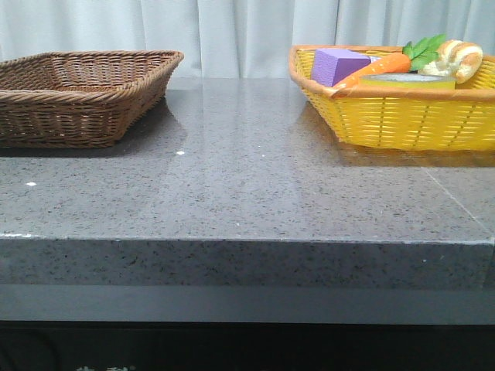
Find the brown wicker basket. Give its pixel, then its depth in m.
(74, 99), 0.350 m
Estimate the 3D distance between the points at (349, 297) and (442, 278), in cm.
6.8
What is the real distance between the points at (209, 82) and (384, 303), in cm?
66.1
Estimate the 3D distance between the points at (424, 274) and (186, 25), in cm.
71.5
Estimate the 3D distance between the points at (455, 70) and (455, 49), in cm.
4.1
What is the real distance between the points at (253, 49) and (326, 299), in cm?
64.1
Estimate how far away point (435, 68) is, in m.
0.593
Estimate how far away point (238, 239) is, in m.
0.252
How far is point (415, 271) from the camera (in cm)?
25.7
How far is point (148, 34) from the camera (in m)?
0.803
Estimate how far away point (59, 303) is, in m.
0.297
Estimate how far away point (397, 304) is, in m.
0.295
